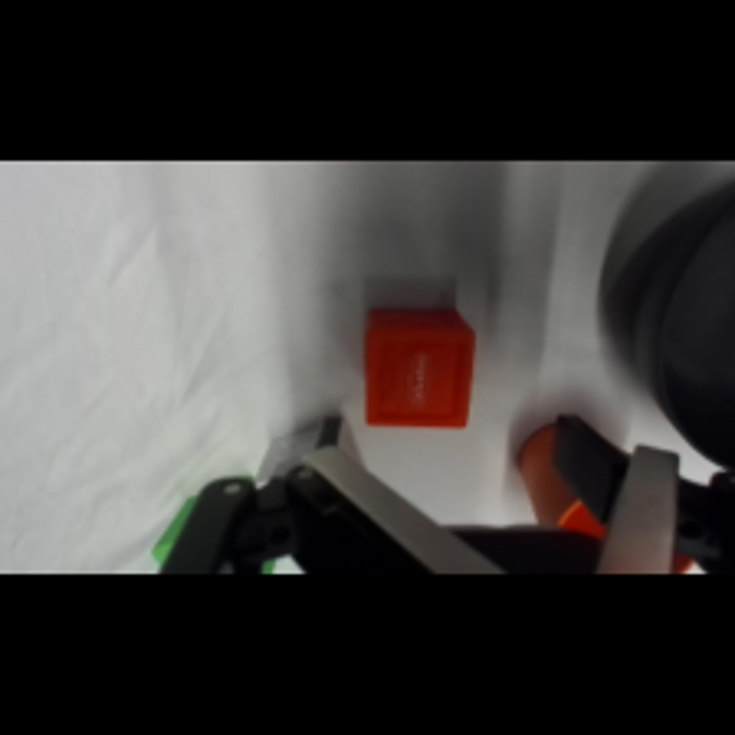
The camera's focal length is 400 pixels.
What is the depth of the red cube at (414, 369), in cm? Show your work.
Real size ≈ 5.6 cm
Edges: (365, 369), (470, 369)
Size in the image = 470 - 365 = 105 px
Depth = focal length · real size / size in the image = 400 · 5.6 / 105 = 21.3 cm
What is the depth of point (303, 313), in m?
0.252
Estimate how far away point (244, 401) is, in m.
0.273
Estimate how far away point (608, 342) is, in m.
0.254
